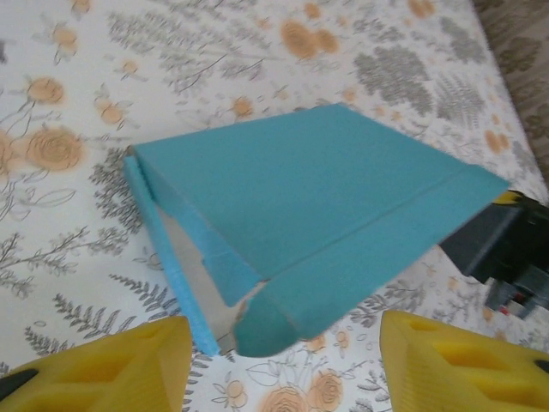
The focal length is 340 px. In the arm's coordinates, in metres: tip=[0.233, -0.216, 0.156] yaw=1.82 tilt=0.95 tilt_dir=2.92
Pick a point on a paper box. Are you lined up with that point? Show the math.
Paper box: pixel (280, 218)
Where the gripper would land, going straight down: (231, 330)
Offset right in the picture ≈ 0.027 m
Offset up in the picture ≈ 0.050 m
Picture right, in the arm's axes = (cos(yaw), sin(yaw)) = (cos(1.82), sin(1.82)) = (-0.247, 0.969)
Picture up, in the arm's axes = (-sin(yaw), cos(yaw)) = (-0.969, -0.247)
Move = offset right × picture right + offset up × picture up = 0.027 × (-0.247, 0.969) + 0.050 × (-0.969, -0.247) = (-0.055, 0.014) m
Goal = tip + move = (0.233, -0.216) + (-0.055, 0.014) = (0.178, -0.202) m
Distance to move = √((-0.055)² + 0.014²) = 0.057 m
Lined up (within 0.02 m)? 0.057 ≥ 0.02, so no
